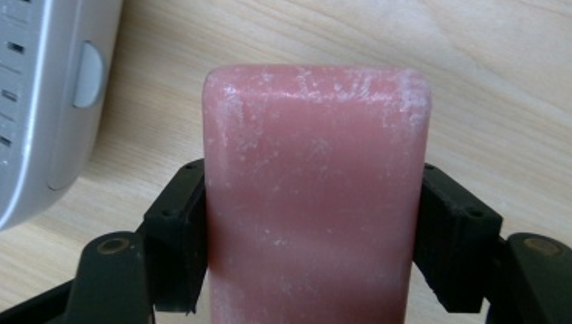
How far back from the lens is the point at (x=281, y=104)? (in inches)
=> about 2.8 inches
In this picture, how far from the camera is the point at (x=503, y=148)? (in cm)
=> about 13.6 centimeters
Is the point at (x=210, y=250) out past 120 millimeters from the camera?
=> no
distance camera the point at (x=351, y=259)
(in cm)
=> about 7.8 centimeters
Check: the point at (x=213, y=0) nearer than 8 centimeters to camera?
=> no
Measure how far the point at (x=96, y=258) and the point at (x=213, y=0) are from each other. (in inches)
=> about 4.4 inches
